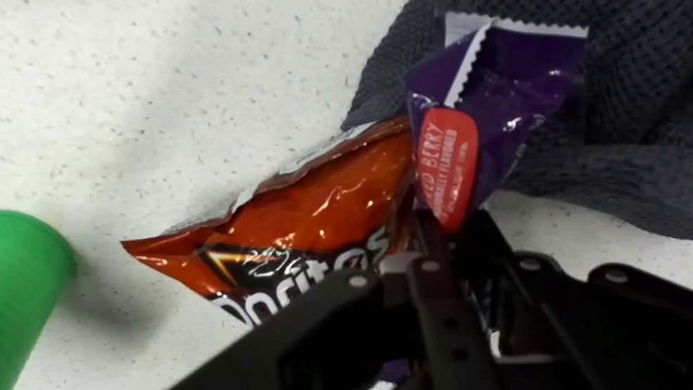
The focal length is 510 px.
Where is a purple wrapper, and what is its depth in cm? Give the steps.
Position in the image: (511, 96)
Edge pixels: (416, 177), (536, 24)
Size in the image = sqrt((536 - 416)^2 + (177 - 24)^2) = 194 px
Physical size ≈ 5.2 cm
Distance from the camera = focal length * physical size / size in the image = 510 * 5.2 / 194 = 13.7 cm
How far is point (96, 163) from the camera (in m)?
0.252
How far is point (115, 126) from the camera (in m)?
0.238
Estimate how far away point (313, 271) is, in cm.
19.5
